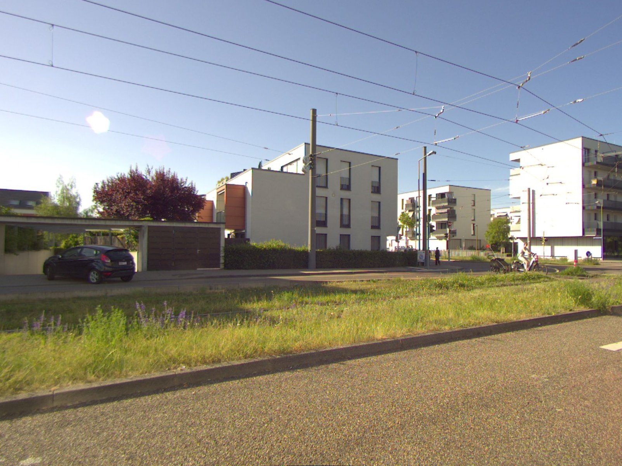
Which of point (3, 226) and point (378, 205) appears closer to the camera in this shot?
point (3, 226)

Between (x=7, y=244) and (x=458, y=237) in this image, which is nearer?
(x=7, y=244)

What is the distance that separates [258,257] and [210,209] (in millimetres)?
16361

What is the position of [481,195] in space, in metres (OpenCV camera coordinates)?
(35.43, -7.43, 79.01)

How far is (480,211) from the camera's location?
78.8 m

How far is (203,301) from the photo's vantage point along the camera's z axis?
9620 mm

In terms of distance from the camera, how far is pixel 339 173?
3111 centimetres

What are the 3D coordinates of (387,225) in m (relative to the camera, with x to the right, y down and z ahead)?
(6.72, -0.62, 33.36)

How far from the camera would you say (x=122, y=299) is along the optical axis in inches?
377

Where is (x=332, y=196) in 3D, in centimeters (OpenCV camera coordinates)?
(170, -277, 3040)

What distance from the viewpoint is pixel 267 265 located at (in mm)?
23335

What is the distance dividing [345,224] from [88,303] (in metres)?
24.0

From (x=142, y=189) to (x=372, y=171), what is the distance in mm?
18275

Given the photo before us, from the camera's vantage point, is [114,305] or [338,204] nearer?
[114,305]

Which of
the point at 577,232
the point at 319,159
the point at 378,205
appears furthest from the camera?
the point at 577,232

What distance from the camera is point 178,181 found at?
29086mm

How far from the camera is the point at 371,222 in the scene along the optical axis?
32.6m

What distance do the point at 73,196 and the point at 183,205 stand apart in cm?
3223

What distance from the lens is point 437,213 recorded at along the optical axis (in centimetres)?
7532

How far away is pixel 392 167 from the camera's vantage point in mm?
33807

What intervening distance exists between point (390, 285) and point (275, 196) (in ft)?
55.1

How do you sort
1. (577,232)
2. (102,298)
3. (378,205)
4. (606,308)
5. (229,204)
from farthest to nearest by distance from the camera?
1. (577,232)
2. (378,205)
3. (229,204)
4. (102,298)
5. (606,308)

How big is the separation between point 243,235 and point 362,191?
11.1m
